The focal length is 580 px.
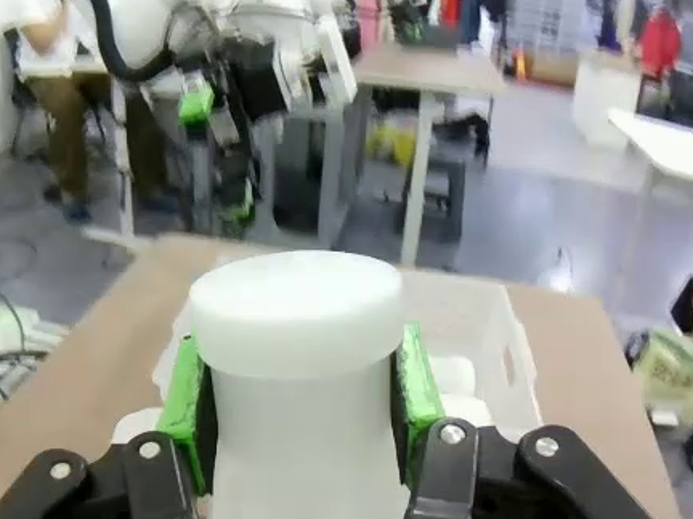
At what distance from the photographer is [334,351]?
0.406ft

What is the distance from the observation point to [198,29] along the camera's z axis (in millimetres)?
456

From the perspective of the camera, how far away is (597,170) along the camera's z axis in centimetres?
405.9

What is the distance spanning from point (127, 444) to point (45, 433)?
0.393 m

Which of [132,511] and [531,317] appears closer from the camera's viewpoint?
[132,511]

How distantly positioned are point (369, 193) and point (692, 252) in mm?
1961

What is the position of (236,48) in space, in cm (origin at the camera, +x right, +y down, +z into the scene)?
(-9.9, -19.3, 50.3)

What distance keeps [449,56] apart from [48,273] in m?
2.028

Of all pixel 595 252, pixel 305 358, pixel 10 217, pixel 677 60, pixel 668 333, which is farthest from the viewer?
pixel 677 60

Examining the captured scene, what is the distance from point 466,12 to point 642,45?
2.339 meters

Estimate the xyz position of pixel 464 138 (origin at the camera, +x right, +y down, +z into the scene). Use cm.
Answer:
(78.0, -78.5, 371.2)

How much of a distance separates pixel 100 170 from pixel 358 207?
1405 millimetres

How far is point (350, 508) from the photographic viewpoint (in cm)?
13.5

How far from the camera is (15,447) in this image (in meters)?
0.404

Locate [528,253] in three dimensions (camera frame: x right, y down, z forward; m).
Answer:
(0.889, -0.023, 2.749)

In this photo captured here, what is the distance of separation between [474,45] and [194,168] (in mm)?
2233

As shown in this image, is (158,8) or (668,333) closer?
(158,8)

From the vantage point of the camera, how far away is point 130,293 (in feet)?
2.053

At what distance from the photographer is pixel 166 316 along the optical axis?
0.597m

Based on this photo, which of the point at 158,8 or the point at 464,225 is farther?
the point at 464,225

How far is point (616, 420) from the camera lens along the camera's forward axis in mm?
504

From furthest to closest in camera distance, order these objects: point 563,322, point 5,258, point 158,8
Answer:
1. point 5,258
2. point 563,322
3. point 158,8

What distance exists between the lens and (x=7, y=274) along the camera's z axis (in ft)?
6.770
